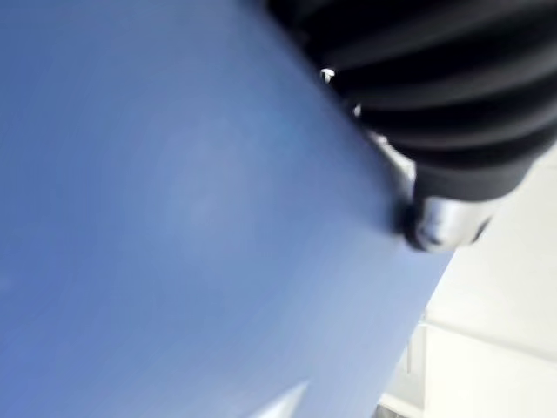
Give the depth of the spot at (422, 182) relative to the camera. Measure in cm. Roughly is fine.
I'd estimate 7 centimetres.
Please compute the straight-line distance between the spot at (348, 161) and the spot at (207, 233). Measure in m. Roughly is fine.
My estimate is 0.04 metres.
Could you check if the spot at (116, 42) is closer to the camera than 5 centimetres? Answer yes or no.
yes
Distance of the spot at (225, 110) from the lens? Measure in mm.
Maybe 47 millimetres.
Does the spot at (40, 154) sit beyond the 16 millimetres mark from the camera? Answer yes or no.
yes
